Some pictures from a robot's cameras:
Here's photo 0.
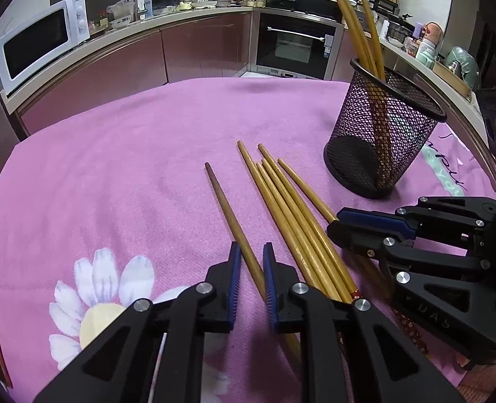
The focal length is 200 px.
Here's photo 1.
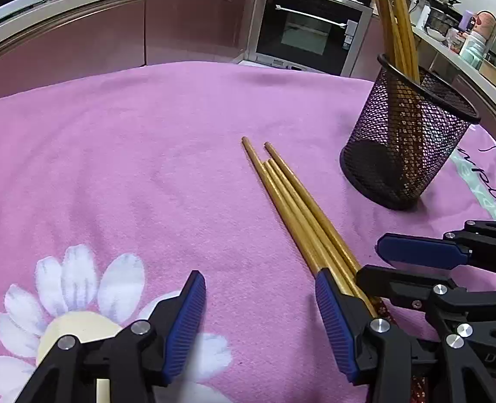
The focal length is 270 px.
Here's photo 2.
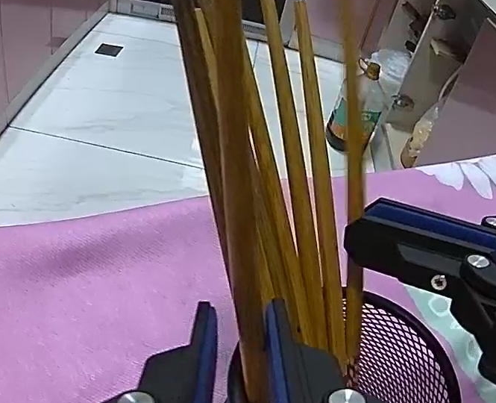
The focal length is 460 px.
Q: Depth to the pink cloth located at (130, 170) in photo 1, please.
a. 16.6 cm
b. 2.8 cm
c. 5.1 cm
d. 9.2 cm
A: a
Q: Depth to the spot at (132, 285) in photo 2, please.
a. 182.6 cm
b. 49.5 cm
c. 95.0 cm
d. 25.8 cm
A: d
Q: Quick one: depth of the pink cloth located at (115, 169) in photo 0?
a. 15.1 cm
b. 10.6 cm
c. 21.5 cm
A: a
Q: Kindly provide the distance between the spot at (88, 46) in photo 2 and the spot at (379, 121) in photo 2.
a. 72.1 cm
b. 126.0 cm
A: b
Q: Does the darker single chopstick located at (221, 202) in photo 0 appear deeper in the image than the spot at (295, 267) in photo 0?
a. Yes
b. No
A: a
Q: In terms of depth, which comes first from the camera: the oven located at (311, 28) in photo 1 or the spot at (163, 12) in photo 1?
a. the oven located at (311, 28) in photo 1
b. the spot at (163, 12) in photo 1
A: b
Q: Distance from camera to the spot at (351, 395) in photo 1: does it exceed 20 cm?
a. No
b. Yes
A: a
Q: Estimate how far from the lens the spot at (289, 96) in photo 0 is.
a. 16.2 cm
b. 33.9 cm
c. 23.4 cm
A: c
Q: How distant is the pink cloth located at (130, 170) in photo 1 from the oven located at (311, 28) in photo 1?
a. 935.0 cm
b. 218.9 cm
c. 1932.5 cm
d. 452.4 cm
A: b
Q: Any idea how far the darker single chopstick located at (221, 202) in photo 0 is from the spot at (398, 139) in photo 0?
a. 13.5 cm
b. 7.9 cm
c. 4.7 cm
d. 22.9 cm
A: a
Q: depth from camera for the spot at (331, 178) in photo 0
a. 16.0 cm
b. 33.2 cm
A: a
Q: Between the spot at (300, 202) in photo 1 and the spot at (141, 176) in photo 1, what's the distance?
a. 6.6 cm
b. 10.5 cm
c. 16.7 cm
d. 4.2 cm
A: b
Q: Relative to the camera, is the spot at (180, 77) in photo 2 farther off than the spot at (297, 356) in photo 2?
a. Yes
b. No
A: a
